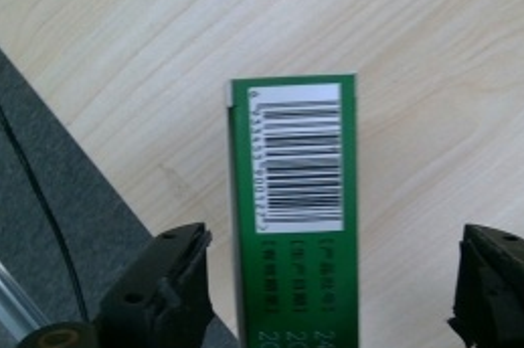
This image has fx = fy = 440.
Q1. Before I pick it up, is the white barcode label wider than 4 cm? True or false?
A1. False.

Q2. Estimate the camera's range to the white barcode label.
A2. Estimated at 9.4 cm.

Q3. how long is the white barcode label actually, not in the image
A3. close to 3.1 cm

